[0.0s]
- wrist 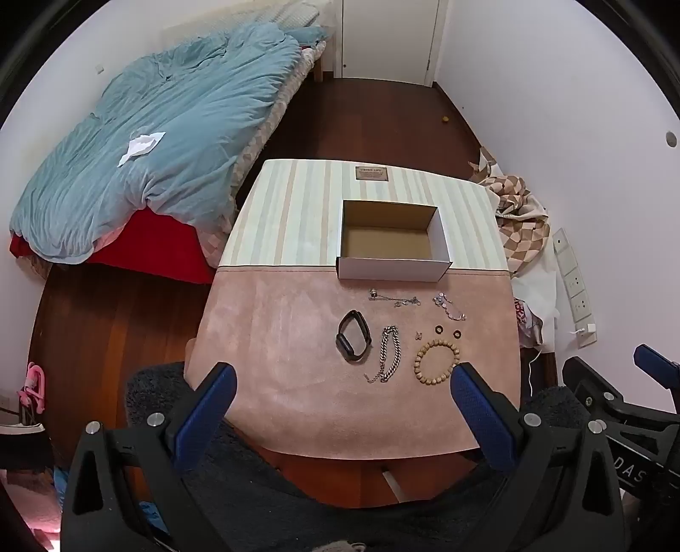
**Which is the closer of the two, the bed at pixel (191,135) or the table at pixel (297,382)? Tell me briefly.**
The closer one is the table.

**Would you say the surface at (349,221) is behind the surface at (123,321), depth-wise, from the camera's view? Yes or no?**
No.

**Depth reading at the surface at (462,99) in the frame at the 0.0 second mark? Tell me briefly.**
Roughly 1386 millimetres.

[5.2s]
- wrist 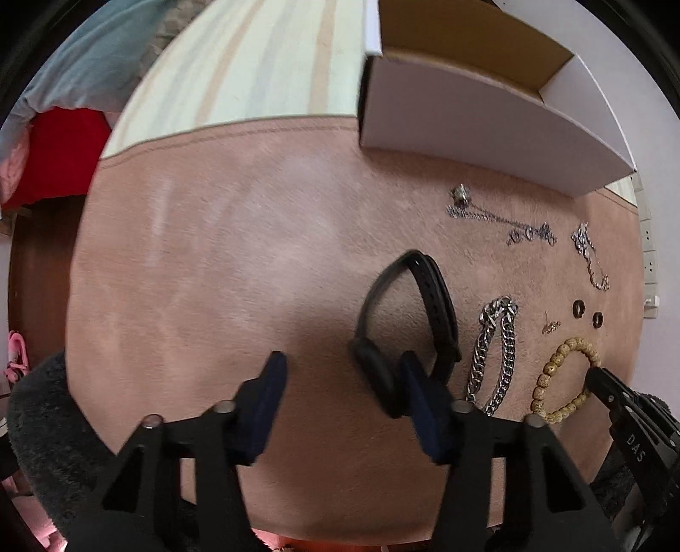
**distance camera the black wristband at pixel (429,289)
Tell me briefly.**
Roughly 123 millimetres.

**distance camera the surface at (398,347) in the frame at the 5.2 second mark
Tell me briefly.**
Looks like 131 millimetres.

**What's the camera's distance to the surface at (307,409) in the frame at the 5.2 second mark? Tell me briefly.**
Depth: 129 millimetres.

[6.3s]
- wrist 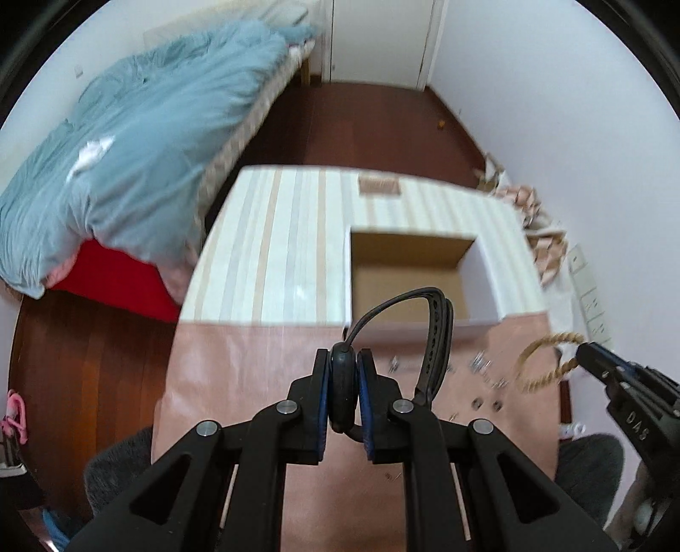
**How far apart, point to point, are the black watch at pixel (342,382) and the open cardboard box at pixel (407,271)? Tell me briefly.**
Around 281 millimetres, point to point.

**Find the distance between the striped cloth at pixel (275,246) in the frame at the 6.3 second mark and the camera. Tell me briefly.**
Close to 370 millimetres.

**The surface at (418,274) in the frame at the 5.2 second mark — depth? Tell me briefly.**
It's about 126 millimetres away.

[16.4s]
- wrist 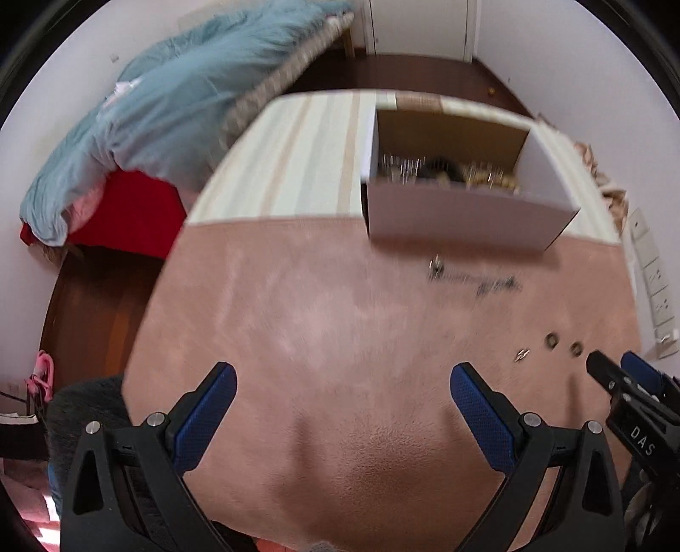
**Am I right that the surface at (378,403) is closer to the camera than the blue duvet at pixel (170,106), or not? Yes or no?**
Yes.

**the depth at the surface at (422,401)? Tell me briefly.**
168 millimetres, roughly.

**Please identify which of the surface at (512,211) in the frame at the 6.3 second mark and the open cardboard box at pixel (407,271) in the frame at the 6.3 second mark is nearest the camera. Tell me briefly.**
the open cardboard box at pixel (407,271) in the frame at the 6.3 second mark

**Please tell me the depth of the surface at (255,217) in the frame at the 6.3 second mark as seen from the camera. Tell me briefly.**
About 395 millimetres from the camera.

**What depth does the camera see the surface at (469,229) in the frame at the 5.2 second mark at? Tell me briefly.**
Roughly 134 millimetres.

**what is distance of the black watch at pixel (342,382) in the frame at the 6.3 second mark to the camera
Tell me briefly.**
It's 100 millimetres away.

